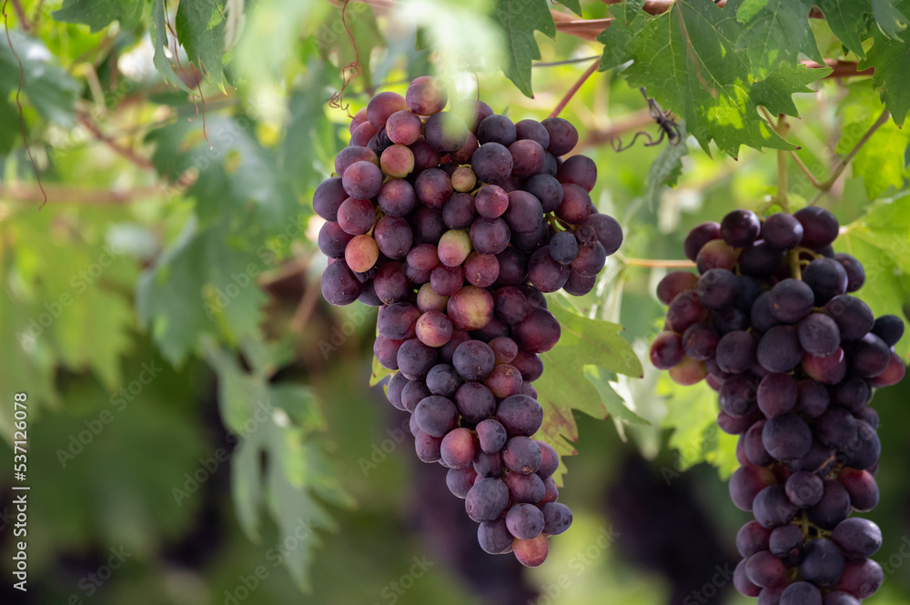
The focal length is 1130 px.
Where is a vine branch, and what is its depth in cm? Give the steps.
Position in the image: (851, 155)
Edges: (810, 205), (887, 110)
Span in the image = √((887 - 810)² + (205 - 110)²) = 122 px
Physical span ≈ 6.4 cm
Distance from the camera = focal length · physical span / span in the image = 1130 · 6.4 / 122 = 59.3 cm
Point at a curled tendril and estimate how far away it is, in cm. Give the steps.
Position in the image: (661, 123)
Edges: (613, 148), (672, 118)
Span in the image = √((672 - 613)² + (148 - 118)²) = 66 px
Physical span ≈ 3.4 cm
Distance from the camera = focal length · physical span / span in the image = 1130 · 3.4 / 66 = 58.2 cm
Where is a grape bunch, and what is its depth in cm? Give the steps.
Position in the image: (466, 287)
Edges: (426, 76), (524, 564)
Span in the image = √((524 - 426)² + (564 - 76)²) = 498 px
Physical span ≈ 20.8 cm
Distance from the camera = focal length · physical span / span in the image = 1130 · 20.8 / 498 = 47.2 cm
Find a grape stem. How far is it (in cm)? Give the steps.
Position in the image: (782, 166)
Edges: (781, 114), (784, 211)
Span in the image = √((784 - 781)² + (211 - 114)²) = 97 px
Physical span ≈ 5.1 cm
Distance from the camera = focal length · physical span / span in the image = 1130 · 5.1 / 97 = 59.4 cm
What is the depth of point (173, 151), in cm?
82.6
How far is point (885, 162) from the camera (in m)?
0.622
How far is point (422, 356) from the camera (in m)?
0.468
